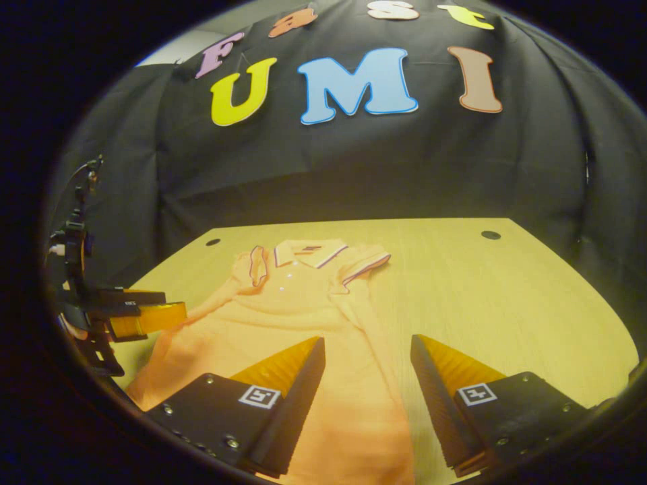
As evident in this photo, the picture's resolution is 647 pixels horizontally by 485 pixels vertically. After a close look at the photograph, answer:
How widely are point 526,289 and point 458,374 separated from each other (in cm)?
31.8

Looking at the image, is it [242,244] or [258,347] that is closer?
[258,347]

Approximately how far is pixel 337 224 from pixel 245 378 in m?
0.597

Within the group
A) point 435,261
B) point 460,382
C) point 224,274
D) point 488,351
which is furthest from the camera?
point 224,274

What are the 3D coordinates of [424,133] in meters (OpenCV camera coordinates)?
(0.264, -0.354, 0.482)

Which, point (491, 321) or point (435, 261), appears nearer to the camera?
point (491, 321)

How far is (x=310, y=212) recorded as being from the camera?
2.316 feet

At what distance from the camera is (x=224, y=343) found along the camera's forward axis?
0.270 meters

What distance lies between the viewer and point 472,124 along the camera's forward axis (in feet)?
1.367

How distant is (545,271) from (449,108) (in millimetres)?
541

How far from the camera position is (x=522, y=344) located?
0.509ft

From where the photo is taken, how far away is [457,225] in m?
0.516

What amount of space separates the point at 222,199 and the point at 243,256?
453 millimetres

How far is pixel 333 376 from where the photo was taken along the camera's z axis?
20.4 cm

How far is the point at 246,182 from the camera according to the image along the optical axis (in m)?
0.717

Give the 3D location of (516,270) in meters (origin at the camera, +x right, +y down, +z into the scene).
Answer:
(0.362, 0.060, 0.286)

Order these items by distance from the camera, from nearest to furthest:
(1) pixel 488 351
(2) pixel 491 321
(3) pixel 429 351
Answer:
(3) pixel 429 351 → (1) pixel 488 351 → (2) pixel 491 321

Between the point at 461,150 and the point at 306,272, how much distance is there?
1.834 ft

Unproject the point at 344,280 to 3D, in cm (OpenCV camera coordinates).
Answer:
(3.2, 7.0, 34.4)

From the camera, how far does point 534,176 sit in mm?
382

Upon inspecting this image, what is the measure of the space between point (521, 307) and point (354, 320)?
264mm

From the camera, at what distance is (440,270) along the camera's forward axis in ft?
1.152

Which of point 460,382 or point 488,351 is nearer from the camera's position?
point 460,382
